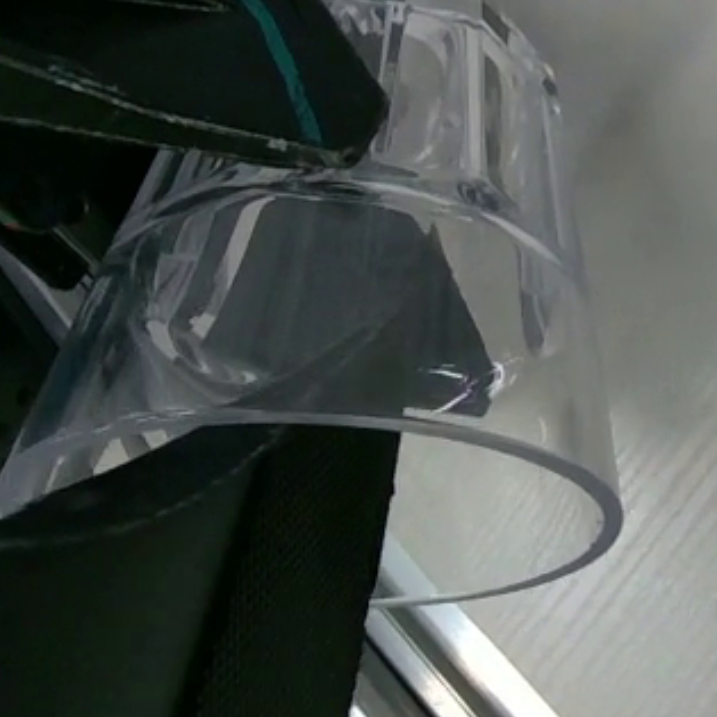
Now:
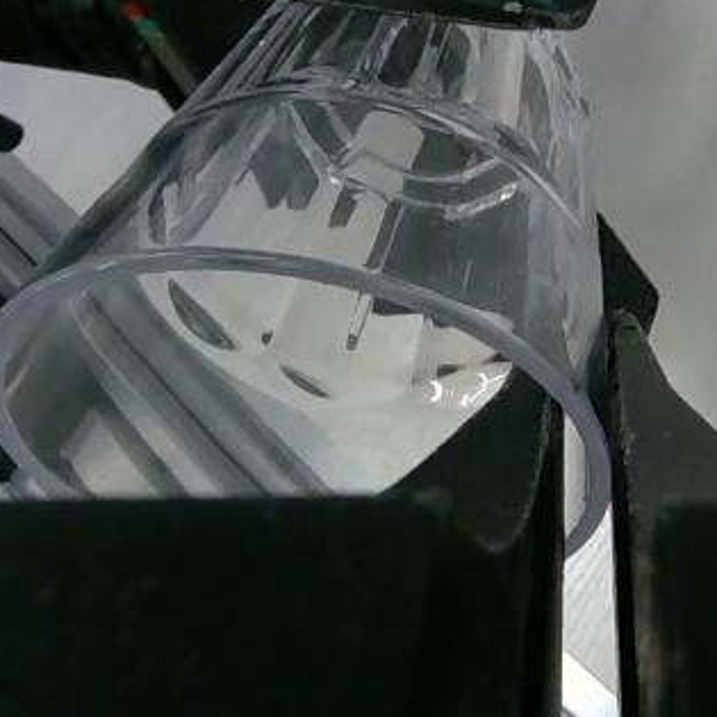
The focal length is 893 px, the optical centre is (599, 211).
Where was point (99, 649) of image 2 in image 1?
on the gripper
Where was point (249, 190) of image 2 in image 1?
moved
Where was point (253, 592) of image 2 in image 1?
on the gripper
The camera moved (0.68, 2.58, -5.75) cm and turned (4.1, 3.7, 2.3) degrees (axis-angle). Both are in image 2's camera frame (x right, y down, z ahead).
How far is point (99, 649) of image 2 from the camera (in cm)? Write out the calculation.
Same point in image 1: it moves with the camera, so can't triangulate
Estimated depth ≈ 3.1 cm
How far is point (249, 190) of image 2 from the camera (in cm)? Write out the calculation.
Same point in image 1: it moved, so can't triangulate
Estimated depth ≈ 11.6 cm
